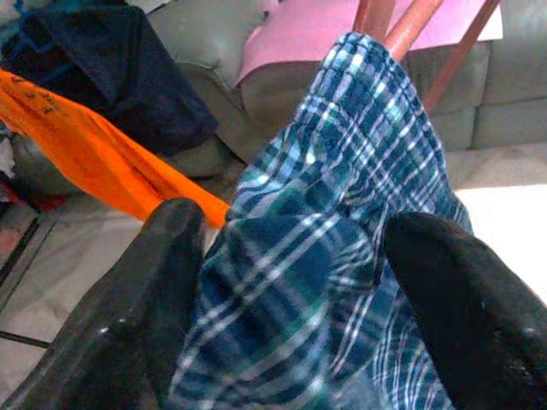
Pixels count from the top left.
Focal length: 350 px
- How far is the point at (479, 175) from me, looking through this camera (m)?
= 0.952
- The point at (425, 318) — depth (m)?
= 0.082
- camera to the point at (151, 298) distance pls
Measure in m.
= 0.061
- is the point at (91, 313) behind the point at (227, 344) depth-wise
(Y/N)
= N
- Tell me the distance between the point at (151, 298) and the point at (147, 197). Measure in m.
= 0.718
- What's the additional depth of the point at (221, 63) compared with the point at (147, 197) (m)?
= 0.122
